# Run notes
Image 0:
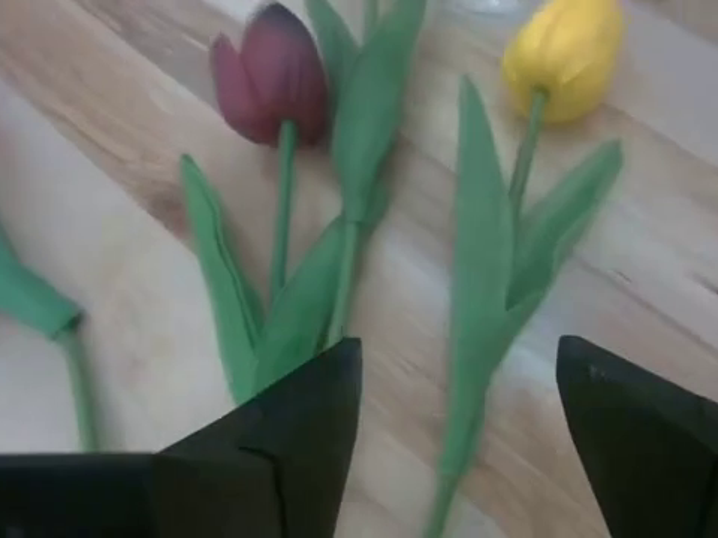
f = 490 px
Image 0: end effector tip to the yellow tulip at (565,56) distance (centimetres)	10
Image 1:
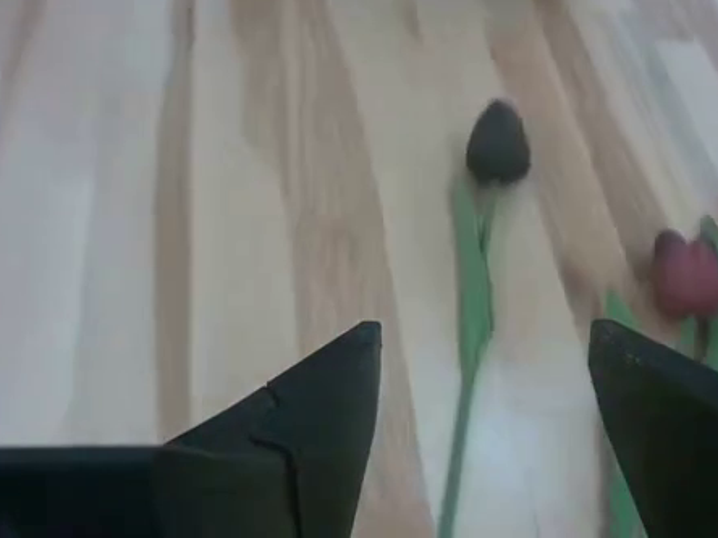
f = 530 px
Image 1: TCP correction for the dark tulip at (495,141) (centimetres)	right: 2 / up: 1
